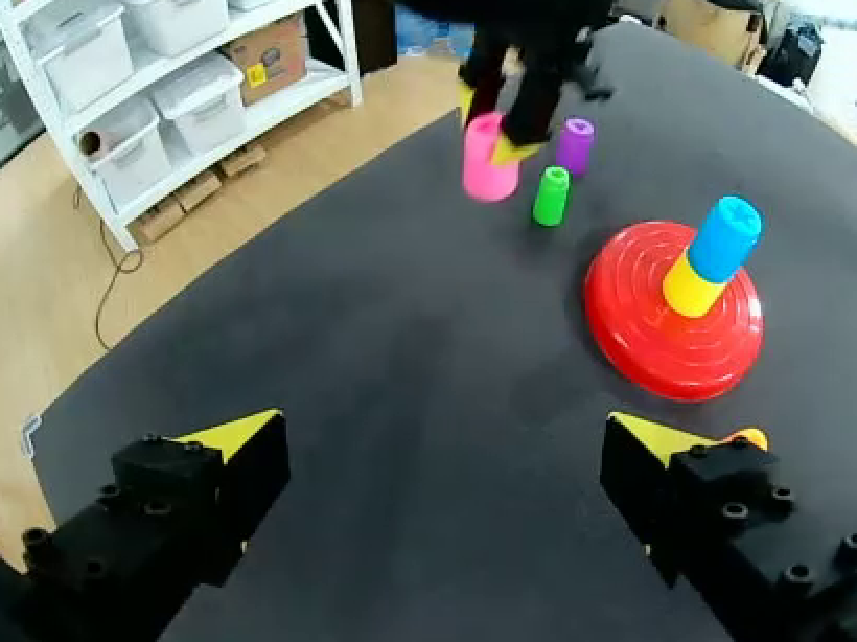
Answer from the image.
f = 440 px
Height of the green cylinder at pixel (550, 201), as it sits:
52 mm.
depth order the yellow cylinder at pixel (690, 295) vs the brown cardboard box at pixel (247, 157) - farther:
The brown cardboard box.
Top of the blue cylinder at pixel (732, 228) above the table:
125 mm.
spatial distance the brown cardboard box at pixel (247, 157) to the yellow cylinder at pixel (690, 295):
1573 mm.
